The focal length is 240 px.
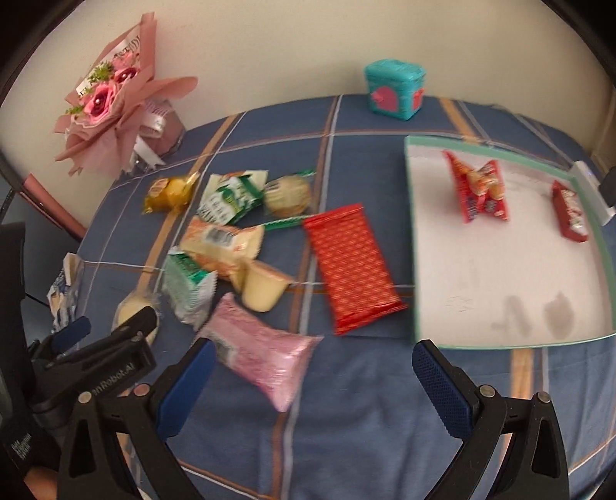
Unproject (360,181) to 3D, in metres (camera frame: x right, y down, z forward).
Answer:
(0.054, -0.100, 0.250)

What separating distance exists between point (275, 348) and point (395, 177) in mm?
217

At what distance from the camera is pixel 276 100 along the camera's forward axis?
0.389m

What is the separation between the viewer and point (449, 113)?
11.08 inches

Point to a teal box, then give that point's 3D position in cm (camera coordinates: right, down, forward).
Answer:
(395, 89), at (11.9, -25.9, 24.9)

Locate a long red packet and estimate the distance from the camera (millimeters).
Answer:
(352, 269), 200 millimeters

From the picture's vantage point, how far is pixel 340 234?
0.218m

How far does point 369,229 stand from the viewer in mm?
221

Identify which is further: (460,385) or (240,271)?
(240,271)

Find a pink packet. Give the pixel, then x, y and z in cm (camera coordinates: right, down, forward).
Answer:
[262,350], at (-3.6, 5.8, 16.3)

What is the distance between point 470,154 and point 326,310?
256 millimetres

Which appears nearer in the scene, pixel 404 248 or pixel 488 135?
pixel 404 248

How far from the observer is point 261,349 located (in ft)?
0.538

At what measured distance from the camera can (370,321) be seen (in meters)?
0.185

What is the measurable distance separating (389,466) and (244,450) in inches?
4.79

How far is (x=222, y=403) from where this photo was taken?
0.180 meters

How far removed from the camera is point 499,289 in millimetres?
165

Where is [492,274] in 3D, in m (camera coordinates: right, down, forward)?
(0.167, 0.003, 0.172)

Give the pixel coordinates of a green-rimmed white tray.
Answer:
[418,246]

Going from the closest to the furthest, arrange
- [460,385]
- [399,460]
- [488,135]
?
[460,385] < [399,460] < [488,135]

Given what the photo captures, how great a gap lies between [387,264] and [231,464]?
233mm
